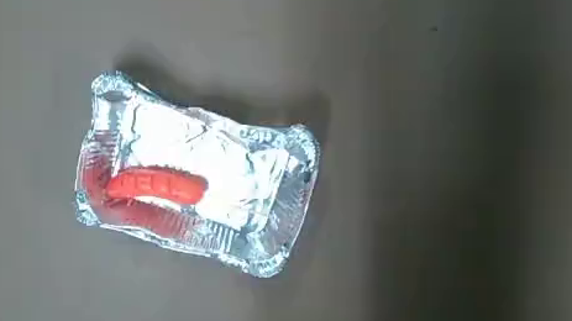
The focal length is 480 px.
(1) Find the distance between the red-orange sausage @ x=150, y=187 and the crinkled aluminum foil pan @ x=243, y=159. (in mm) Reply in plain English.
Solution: As the crow flies, the red-orange sausage to the crinkled aluminum foil pan is 102 mm.
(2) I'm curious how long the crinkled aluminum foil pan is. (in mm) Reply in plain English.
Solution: Physically, the crinkled aluminum foil pan is about 231 mm in length.
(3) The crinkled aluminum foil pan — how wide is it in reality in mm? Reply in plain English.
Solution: The crinkled aluminum foil pan has a width of 143 mm.
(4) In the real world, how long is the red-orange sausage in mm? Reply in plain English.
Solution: The object referred to as the red-orange sausage is roughly 102 mm long.
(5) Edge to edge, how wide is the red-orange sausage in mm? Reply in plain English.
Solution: A grasp on the red-orange sausage requires a jaw opening of about 32 mm.
